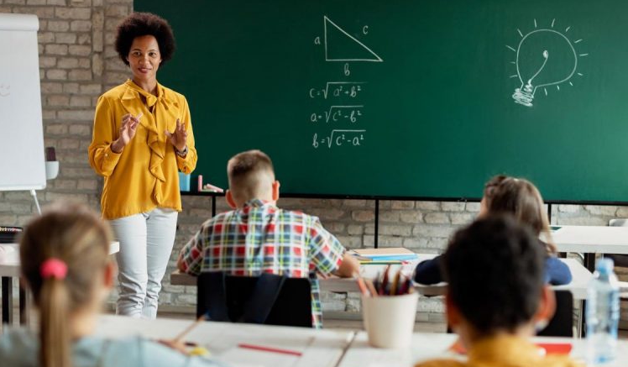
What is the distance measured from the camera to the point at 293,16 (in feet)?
17.2

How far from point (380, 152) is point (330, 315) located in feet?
4.16

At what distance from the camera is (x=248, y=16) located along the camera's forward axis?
208 inches

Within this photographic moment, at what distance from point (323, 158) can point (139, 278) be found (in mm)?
1890

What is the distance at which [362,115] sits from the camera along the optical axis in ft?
17.2

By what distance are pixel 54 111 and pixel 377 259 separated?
11.3 feet

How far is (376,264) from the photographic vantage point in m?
3.15

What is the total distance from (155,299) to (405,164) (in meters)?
2.03

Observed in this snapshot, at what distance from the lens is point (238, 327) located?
2.11m

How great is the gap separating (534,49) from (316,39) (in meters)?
1.44

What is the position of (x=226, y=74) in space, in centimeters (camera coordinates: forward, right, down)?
(532, -60, -75)

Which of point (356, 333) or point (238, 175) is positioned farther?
point (238, 175)

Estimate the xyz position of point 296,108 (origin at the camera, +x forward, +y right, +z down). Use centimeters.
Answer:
(526, -12, -51)

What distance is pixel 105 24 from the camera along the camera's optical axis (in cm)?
565

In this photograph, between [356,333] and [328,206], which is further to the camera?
[328,206]

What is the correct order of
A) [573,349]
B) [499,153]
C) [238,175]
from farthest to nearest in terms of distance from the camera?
[499,153], [238,175], [573,349]

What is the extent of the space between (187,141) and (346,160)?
156 cm

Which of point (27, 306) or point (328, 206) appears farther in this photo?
point (328, 206)

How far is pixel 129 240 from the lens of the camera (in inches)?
145

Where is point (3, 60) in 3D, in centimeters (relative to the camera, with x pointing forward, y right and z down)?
(451, -180, -71)

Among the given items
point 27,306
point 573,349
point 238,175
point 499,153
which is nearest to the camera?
point 573,349

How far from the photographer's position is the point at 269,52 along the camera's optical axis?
208 inches

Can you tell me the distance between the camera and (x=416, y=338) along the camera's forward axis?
2.03 meters
